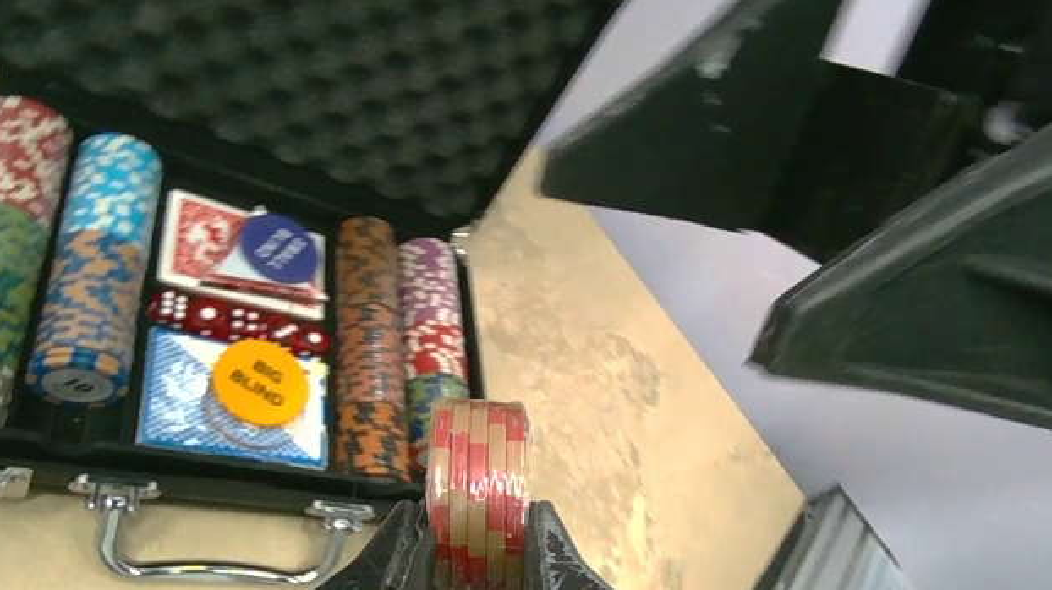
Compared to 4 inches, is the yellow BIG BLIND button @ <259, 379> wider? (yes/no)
no
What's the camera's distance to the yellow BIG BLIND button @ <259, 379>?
It's roughly 370 millimetres from the lens.
